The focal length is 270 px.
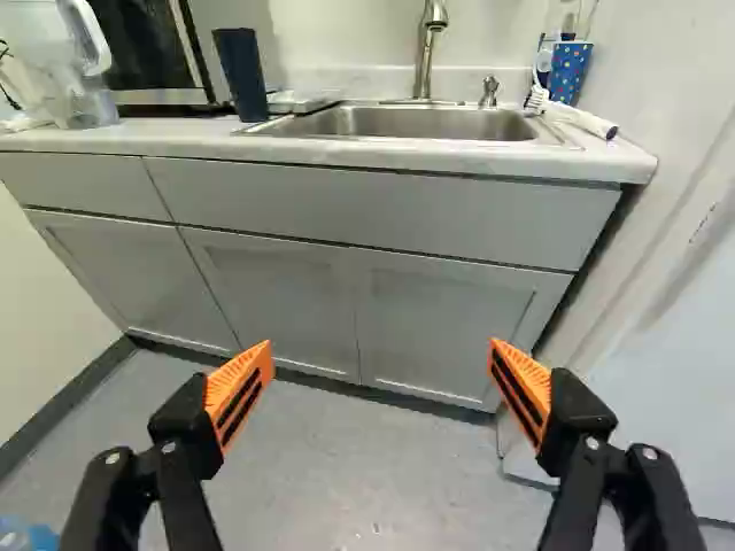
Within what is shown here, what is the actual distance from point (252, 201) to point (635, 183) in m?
0.676

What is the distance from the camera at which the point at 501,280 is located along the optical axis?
1.845 feet

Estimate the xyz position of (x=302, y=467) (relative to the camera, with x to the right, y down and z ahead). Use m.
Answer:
(-0.230, 0.552, 0.838)

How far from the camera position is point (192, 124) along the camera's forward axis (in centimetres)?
62.9

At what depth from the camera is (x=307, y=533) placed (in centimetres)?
72.2

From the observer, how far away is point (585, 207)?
440mm

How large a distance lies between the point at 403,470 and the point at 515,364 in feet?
2.789

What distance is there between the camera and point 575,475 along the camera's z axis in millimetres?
93

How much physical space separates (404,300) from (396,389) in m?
0.414

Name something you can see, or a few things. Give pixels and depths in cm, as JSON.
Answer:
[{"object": "sink", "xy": [419, 123], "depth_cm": 82.4}, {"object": "tabletop", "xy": [185, 138], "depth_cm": 53.9}, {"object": "gray cabinets", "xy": [276, 304], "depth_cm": 79.4}, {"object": "small metal dispenser", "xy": [488, 92], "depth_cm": 77.2}, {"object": "metal faucet", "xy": [427, 52], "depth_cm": 72.1}, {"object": "spotted blue cup", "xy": [569, 71], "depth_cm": 65.8}]

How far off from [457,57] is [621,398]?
3.270ft

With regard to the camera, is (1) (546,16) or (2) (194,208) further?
(1) (546,16)

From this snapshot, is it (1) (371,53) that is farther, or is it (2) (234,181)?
(1) (371,53)

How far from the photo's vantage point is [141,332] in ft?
3.622

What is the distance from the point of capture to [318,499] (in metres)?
0.777

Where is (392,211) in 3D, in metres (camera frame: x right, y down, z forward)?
(0.027, -0.145, 0.522)

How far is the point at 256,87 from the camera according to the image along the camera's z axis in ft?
1.986

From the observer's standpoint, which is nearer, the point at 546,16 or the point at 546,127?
the point at 546,127
